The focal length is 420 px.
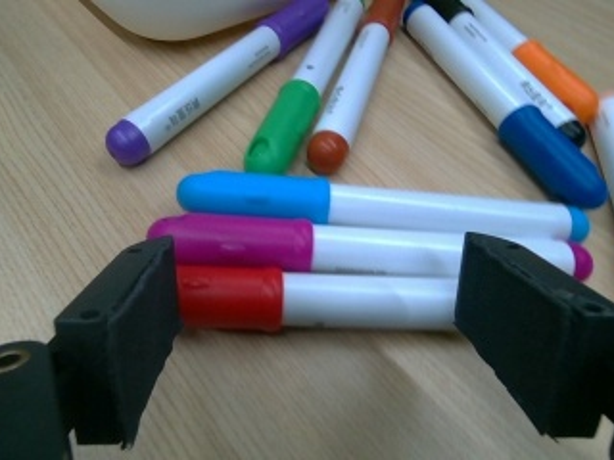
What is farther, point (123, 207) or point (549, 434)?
point (123, 207)

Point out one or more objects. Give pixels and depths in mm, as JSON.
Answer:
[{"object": "brown-red marker", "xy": [346, 94], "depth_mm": 163}, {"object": "orange marker", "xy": [538, 71], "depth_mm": 200}, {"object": "dark blue marker", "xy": [511, 106], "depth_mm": 178}, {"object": "purple marker", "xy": [198, 85], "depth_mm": 155}, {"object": "red marker", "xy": [313, 299], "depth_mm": 115}, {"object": "light blue marker", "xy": [377, 204], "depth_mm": 137}]

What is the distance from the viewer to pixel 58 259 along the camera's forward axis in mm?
123

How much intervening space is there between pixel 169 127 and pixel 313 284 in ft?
0.26

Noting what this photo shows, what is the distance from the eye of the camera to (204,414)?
10.6 cm

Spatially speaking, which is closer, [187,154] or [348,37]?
[187,154]

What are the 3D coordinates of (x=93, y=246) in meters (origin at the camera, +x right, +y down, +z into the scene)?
(-0.067, 0.005, 0.127)

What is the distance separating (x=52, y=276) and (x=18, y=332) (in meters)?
0.02

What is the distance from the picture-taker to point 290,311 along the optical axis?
0.375 ft

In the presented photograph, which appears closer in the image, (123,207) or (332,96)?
(123,207)

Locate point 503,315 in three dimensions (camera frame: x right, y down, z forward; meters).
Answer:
(0.036, 0.016, 0.080)

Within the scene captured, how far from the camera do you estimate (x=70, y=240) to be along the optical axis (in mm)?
127

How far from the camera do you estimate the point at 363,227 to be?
0.444 feet

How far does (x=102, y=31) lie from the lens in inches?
7.47

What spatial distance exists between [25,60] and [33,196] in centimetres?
7.8

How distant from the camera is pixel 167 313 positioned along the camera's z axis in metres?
0.08

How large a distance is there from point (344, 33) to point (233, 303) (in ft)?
0.47

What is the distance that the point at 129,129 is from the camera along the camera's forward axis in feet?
0.45
